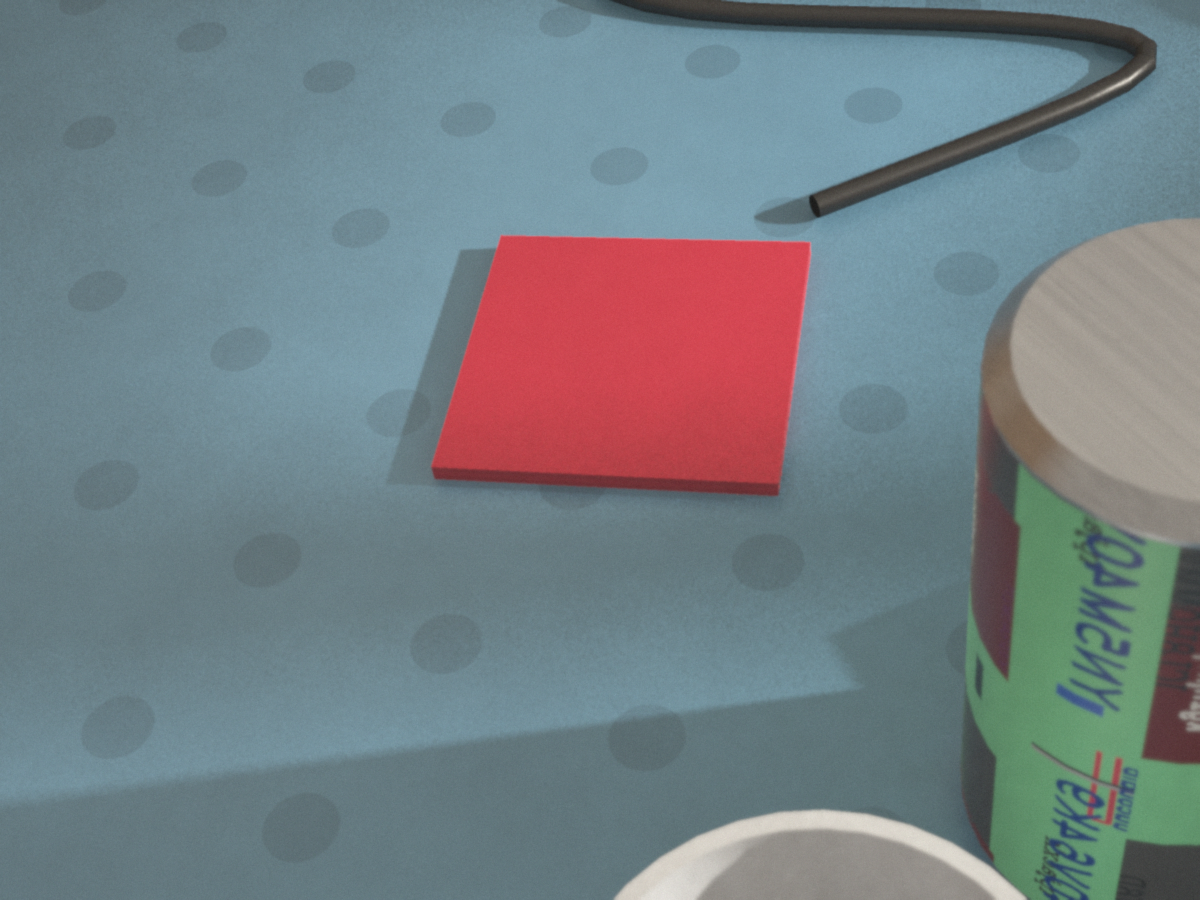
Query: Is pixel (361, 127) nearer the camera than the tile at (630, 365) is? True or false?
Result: false
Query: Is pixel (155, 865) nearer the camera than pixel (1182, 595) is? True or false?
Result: false
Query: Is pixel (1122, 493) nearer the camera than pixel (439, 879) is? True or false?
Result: true
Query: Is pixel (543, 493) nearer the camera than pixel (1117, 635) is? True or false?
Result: false
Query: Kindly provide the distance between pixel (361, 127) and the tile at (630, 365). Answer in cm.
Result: 13.5 centimeters
